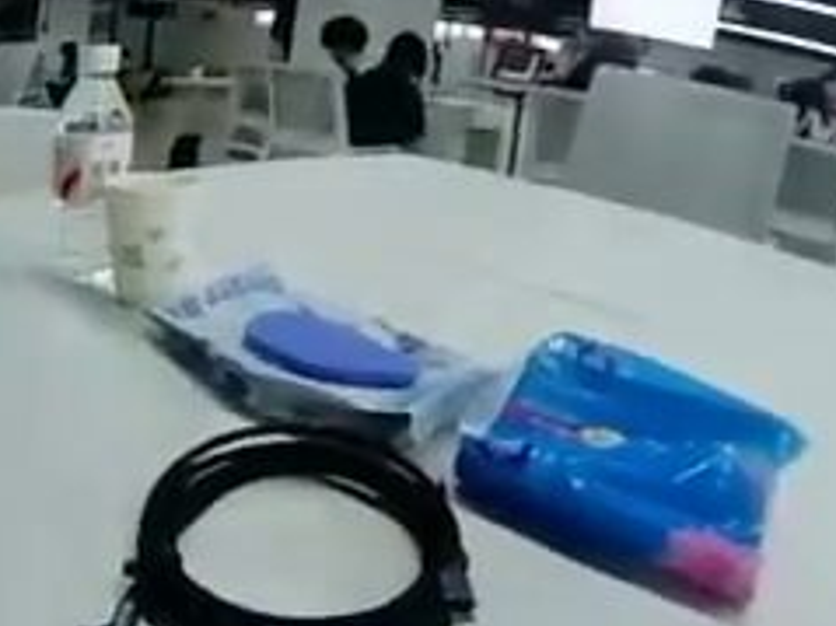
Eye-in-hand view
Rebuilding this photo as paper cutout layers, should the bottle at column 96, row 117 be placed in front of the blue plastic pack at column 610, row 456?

no

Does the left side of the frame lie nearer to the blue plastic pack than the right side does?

no

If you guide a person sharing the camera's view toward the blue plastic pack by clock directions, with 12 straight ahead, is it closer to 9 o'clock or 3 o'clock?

3 o'clock

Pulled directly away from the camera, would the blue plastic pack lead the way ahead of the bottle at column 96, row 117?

no

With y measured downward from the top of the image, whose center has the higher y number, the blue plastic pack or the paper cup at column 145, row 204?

the blue plastic pack

